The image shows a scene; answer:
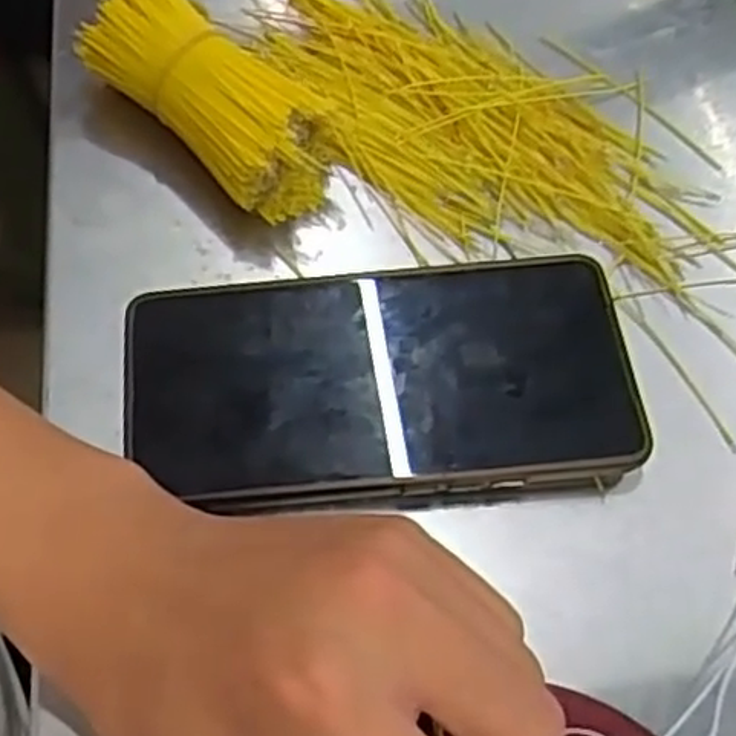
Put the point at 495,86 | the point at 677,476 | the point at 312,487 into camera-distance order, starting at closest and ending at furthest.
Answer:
the point at 312,487, the point at 677,476, the point at 495,86

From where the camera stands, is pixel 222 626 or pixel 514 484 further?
pixel 514 484

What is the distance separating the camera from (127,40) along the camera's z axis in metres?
0.35

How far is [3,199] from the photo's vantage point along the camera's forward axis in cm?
110.9

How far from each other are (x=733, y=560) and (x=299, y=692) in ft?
0.57

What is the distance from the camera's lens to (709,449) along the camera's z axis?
327mm

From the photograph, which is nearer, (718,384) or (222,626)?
(222,626)

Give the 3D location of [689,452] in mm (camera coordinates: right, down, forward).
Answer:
(104, 27, 326)

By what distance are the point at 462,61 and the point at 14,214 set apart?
86.6cm

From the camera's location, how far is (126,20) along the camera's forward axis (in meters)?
0.35

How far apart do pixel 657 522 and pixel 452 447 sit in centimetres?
7.1

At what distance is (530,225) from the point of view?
14.08 inches

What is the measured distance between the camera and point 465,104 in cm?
36.8

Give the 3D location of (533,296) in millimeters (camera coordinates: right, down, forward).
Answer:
(55, -25, 328)

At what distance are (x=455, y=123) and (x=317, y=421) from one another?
13.4cm

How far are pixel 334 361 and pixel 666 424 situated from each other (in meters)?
0.11

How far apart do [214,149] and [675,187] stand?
6.84 inches

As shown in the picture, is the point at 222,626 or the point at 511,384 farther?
the point at 511,384

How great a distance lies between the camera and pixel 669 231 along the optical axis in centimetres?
35.9

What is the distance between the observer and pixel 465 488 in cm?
30.1

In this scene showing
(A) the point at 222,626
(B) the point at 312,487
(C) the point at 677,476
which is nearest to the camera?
(A) the point at 222,626

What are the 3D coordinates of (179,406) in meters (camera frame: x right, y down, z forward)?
(-0.061, 0.012, 0.308)

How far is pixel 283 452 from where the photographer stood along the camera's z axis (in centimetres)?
30.0
